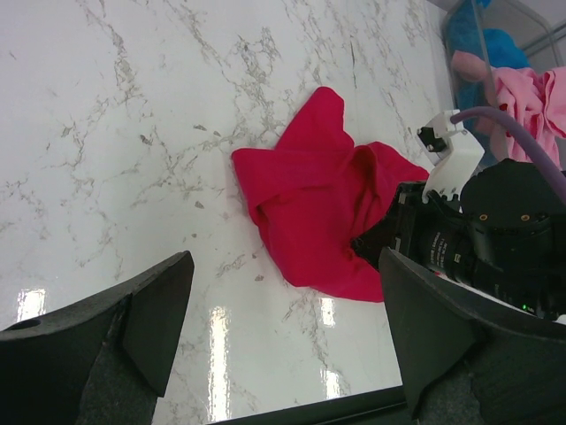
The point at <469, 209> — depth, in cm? 22.2
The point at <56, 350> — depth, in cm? 6.2
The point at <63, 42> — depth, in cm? 34.5
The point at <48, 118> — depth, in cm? 32.3
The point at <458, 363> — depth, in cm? 8.0
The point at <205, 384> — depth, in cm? 33.8
